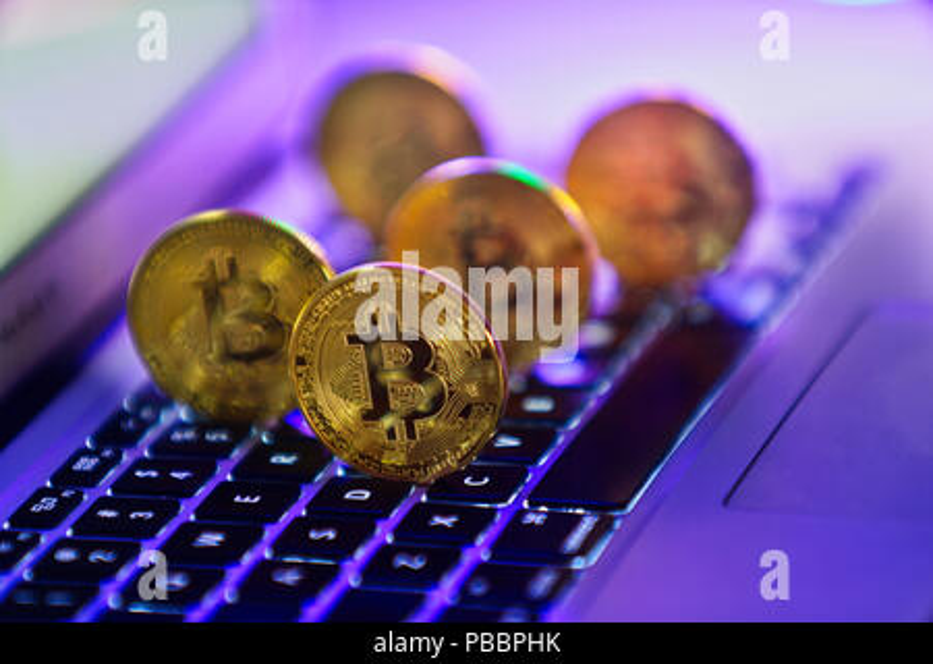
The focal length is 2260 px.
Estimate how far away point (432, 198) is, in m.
0.446
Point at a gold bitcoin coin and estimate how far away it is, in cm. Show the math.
Pixel: (397, 372)
Endpoints: (324, 287), (471, 457)
Apparent size = sqrt((471 - 324)**2 + (457 - 287)**2) = 225 px
Real size ~ 4.0 cm
Depth = focal length * real size / apparent size = 2260 * 4.0 / 225 = 40.2 cm
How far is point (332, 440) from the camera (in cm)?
40.7
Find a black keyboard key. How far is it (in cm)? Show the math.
Pixel: (641, 418)
Endpoints: (562, 505), (728, 322)
Apparent size = sqrt((728 - 562)**2 + (505 - 322)**2) = 247 px
Real size ~ 4.7 cm
Depth = focal length * real size / apparent size = 2260 * 4.7 / 247 = 43.0 cm
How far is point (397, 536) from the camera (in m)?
0.392
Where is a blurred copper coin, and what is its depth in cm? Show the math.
Pixel: (224, 312)
Endpoints: (206, 413), (241, 212)
Apparent size = sqrt((241 - 206)**2 + (413 - 212)**2) = 204 px
Real size ~ 3.8 cm
Depth = focal length * real size / apparent size = 2260 * 3.8 / 204 = 42.1 cm
